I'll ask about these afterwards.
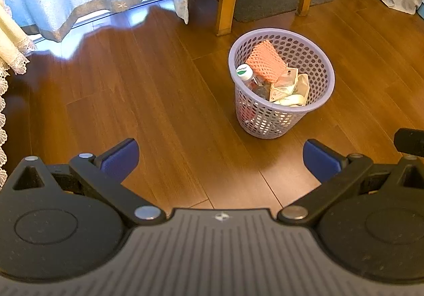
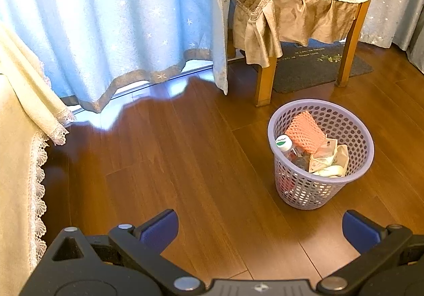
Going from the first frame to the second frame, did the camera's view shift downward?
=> no
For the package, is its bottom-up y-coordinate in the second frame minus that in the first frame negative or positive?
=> negative
